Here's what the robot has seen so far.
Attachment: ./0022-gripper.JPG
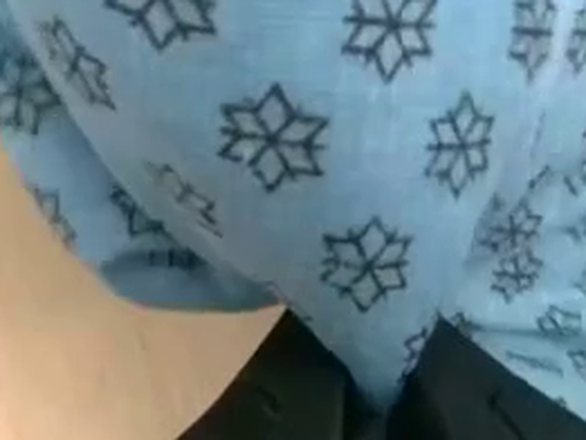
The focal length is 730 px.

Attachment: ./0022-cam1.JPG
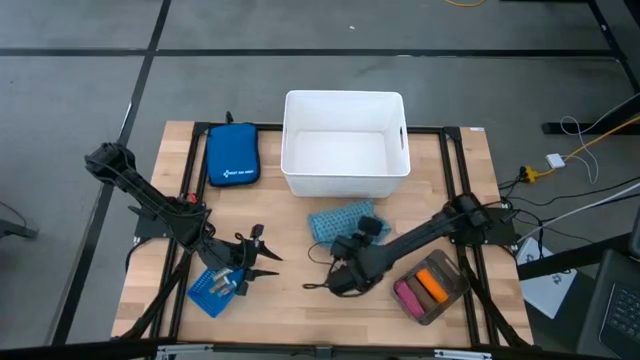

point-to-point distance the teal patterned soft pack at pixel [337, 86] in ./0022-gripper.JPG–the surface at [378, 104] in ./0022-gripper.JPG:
0.5 centimeters
